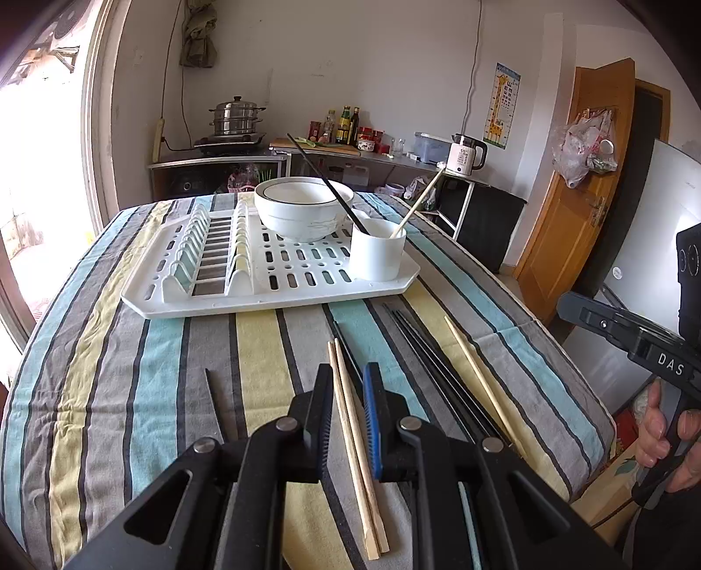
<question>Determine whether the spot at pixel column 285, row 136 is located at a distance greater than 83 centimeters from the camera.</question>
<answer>yes</answer>
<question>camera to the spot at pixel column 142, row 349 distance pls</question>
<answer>21.1 centimeters</answer>
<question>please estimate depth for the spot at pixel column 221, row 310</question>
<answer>25.9 centimeters</answer>
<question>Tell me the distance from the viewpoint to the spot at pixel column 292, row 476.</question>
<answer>6.4 centimeters</answer>
